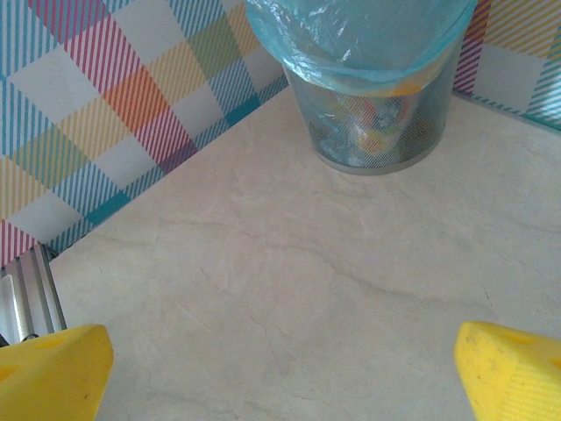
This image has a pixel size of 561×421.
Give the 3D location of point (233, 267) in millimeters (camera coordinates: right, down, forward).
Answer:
(-61, 79, 493)

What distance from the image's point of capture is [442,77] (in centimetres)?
39.3

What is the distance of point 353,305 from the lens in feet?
1.357

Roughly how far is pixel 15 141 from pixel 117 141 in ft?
0.496

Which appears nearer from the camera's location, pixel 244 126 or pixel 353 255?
pixel 353 255

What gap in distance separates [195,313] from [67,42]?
43.6 centimetres

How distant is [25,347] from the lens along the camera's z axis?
7.6cm

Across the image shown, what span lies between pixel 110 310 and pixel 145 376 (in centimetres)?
12.9

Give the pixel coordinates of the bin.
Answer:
(367, 96)

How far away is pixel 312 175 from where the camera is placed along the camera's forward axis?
549 mm

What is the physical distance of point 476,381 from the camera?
0.084 metres

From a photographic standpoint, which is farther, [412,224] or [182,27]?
[182,27]

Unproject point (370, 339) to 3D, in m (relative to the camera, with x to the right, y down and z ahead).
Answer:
(0.106, 0.144, 0.386)

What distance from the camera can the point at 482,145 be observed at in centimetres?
49.3

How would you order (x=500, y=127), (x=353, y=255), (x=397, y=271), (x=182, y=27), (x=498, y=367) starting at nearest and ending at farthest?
(x=498, y=367) < (x=397, y=271) < (x=353, y=255) < (x=500, y=127) < (x=182, y=27)

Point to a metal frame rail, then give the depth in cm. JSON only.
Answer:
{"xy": [31, 298], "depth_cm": 57.0}

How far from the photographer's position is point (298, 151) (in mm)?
590

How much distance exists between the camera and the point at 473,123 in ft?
1.703

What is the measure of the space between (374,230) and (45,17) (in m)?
0.539
